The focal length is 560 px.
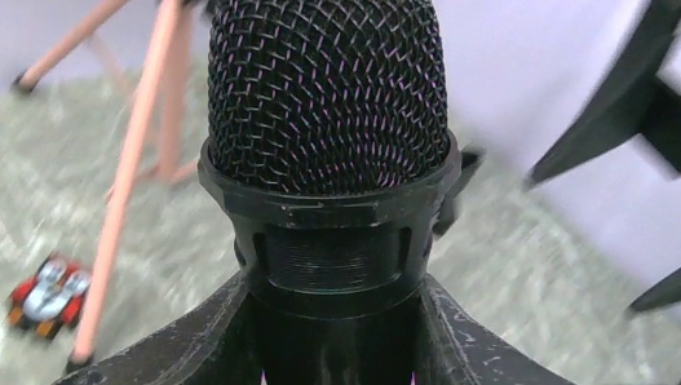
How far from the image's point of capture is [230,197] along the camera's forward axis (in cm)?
10.0

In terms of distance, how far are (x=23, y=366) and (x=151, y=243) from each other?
0.153 m

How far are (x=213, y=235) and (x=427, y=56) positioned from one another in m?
0.505

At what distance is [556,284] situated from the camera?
2.214ft

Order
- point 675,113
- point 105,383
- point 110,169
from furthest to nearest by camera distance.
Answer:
1. point 110,169
2. point 675,113
3. point 105,383

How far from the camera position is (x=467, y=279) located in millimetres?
639

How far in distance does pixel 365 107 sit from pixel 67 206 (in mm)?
532

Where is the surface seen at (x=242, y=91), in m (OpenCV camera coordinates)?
(-0.016, -0.017, 0.096)

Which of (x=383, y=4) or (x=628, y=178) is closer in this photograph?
(x=383, y=4)

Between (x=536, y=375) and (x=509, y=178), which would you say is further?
(x=509, y=178)

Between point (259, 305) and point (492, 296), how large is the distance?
562mm

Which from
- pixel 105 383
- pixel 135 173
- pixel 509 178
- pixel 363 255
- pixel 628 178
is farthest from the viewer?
pixel 509 178

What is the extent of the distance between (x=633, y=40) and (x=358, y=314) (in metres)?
0.254

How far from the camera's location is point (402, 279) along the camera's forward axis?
4.41 inches

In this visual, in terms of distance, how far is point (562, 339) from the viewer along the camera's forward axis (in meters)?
0.622

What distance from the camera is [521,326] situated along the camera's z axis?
0.617 meters

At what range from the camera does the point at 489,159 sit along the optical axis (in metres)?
0.805

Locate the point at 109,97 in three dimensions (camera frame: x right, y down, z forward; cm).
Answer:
(-26.7, -11.0, 66.4)

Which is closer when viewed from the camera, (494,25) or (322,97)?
(322,97)

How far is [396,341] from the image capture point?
119mm

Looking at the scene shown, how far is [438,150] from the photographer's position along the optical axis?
108mm

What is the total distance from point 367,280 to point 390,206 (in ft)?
0.056

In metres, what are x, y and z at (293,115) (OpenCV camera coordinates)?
(-0.008, -0.013, 0.095)
